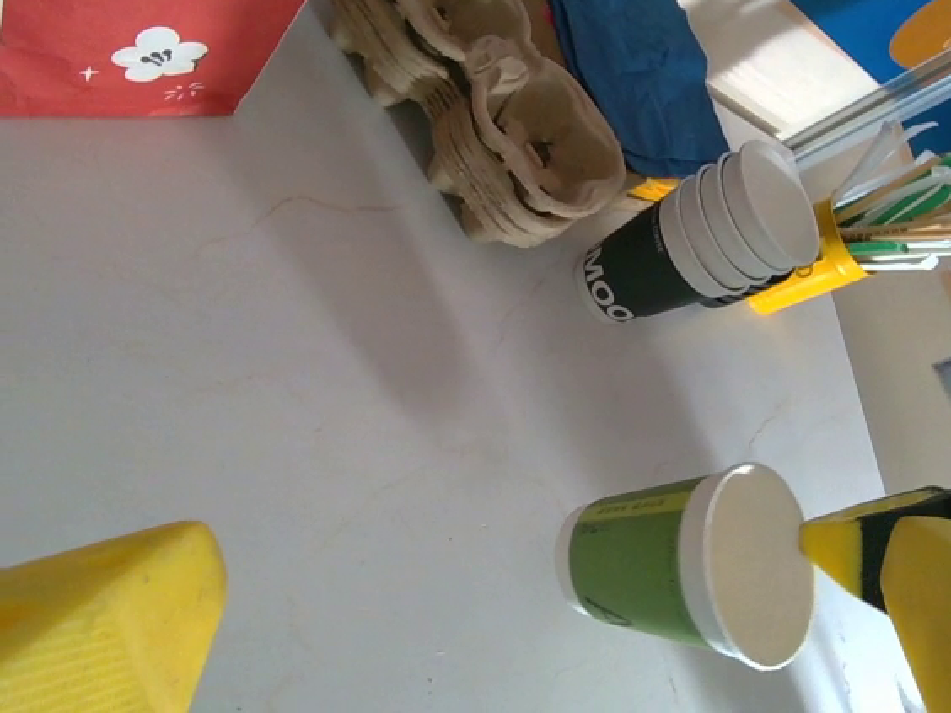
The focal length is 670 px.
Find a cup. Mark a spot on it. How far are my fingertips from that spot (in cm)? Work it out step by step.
Where the fingertips would meet: pixel (551, 554), depth ~ 9.4 cm
Cup: pixel (695, 562), depth ~ 28.1 cm
Forward = object depth - fingertip depth = 28.1 - 9.4 = 18.7 cm
Right of the fingertips ~ 6.4 cm
Down from the fingertips ~ 7.4 cm
Total distance = sqrt(forward**2 + right**2 + down**2) = sqrt(18.7**2 + 6.4**2 + 7.4**2) = 21.1 cm
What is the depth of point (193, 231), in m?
0.33
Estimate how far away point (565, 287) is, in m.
0.50
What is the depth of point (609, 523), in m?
0.33
